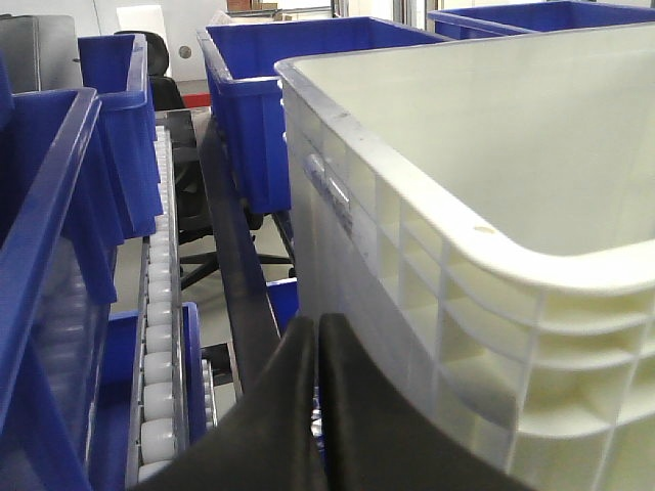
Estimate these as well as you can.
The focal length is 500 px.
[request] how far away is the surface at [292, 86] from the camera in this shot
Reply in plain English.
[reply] It's about 0.289 meters away.
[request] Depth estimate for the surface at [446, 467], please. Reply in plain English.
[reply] 0.062 meters, roughly.
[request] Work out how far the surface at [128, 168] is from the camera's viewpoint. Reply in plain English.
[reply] Approximately 0.531 meters.
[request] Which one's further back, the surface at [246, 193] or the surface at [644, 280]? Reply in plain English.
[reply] The surface at [246, 193] sits farther back.
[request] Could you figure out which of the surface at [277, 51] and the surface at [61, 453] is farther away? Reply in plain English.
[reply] That's the surface at [277, 51].
